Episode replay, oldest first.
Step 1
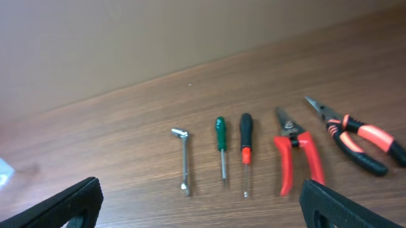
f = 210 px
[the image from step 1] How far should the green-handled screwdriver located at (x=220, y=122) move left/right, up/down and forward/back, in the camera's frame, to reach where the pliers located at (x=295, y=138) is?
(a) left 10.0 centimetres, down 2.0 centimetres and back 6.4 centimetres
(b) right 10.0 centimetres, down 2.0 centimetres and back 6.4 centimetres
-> b
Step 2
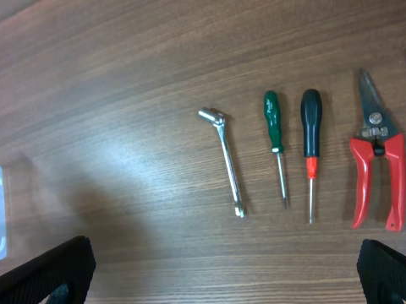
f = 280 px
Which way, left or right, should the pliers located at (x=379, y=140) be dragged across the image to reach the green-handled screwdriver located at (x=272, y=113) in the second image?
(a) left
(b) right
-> a
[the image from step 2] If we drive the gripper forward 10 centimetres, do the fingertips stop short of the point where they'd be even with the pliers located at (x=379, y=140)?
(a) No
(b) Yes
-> b
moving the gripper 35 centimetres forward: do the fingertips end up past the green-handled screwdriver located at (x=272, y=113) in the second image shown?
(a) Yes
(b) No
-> a
